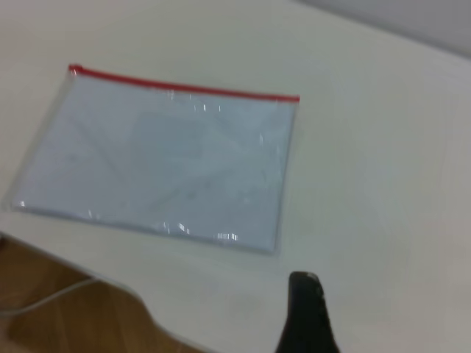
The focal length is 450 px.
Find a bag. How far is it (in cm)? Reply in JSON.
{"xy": [168, 162], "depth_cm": 56.2}
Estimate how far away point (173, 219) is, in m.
0.521
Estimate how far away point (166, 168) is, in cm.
55.7
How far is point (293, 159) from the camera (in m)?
0.579
